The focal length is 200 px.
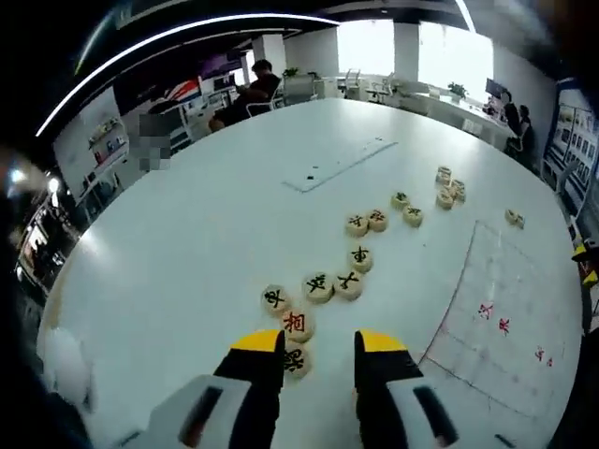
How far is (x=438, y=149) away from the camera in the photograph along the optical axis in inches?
14.70

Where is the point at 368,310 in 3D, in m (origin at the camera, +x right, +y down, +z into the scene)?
(0.047, 0.059, 0.160)

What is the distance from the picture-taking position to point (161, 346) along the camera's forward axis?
0.14 m

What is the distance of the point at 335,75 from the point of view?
12.038 ft

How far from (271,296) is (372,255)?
10.0cm

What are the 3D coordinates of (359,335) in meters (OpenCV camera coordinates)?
(0.027, 0.054, 0.105)

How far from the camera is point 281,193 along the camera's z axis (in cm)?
27.9

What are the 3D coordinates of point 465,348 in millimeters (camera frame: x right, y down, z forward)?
(137, 96, 120)

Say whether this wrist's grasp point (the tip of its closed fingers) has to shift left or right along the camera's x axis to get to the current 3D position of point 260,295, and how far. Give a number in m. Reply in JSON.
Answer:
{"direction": "left", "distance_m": 0.048}

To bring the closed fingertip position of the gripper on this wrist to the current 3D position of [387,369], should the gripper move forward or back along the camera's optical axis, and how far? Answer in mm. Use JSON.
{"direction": "back", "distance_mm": 50}

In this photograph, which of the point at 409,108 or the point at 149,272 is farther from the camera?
the point at 409,108

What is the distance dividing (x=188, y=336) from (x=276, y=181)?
0.25 meters

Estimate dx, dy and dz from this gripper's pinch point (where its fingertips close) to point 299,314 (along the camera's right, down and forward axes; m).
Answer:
(-0.010, 0.008, 0.028)

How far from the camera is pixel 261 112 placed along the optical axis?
1.76m

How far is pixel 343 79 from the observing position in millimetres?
3077

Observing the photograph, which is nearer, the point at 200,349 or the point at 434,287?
the point at 200,349

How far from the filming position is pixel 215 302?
0.17 meters

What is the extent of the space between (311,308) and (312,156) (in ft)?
0.94

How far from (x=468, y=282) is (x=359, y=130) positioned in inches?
17.39

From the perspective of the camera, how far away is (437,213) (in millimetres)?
229

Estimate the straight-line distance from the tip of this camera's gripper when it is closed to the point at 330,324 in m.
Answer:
0.04

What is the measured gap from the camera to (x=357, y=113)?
0.58 m

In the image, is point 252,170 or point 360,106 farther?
point 360,106

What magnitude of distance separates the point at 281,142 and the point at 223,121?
76.78 inches

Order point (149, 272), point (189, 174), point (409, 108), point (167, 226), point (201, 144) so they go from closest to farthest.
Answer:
point (149, 272) < point (167, 226) < point (189, 174) < point (201, 144) < point (409, 108)

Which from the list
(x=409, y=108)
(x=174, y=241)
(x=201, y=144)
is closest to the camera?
(x=174, y=241)
